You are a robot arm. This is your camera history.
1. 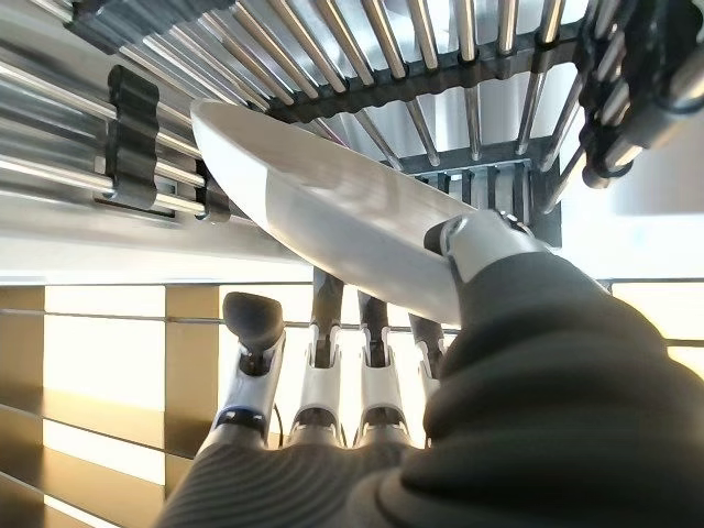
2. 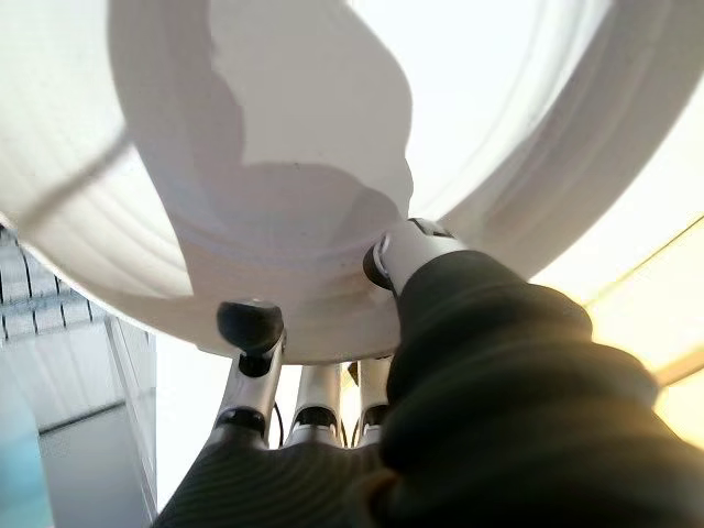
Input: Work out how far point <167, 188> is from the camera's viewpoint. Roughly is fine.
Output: Roughly 5 inches.
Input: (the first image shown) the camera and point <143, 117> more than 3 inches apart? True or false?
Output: true
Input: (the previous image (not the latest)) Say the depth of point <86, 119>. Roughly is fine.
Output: Approximately 5 inches.
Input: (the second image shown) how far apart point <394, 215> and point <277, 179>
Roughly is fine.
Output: It comes to 2 inches.
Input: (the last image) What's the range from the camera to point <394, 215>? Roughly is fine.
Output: Close to 5 inches.
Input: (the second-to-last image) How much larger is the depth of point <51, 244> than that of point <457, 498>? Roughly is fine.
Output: 3 inches more distance.
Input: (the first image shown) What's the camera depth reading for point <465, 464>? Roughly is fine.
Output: Roughly 2 inches.
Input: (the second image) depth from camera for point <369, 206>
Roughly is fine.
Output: The depth is 5 inches.
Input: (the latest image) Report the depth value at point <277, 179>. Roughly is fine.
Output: It's roughly 5 inches from the lens.
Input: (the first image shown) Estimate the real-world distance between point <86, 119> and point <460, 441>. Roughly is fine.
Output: Looks like 6 inches.
